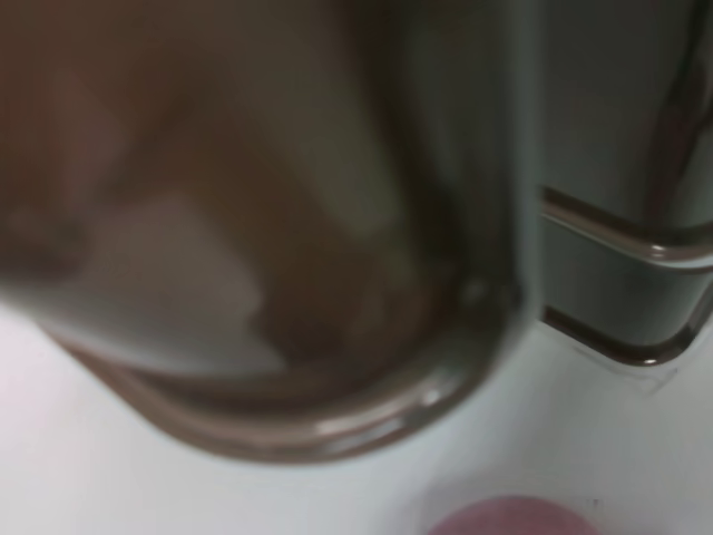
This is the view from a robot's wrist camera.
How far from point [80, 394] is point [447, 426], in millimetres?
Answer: 148 mm
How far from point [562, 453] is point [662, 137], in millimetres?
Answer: 153 mm
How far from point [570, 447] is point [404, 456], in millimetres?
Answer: 57 mm
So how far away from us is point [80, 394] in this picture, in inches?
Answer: 11.2 in
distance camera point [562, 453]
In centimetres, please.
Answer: 23.7 cm
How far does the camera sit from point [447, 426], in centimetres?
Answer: 24.8 cm
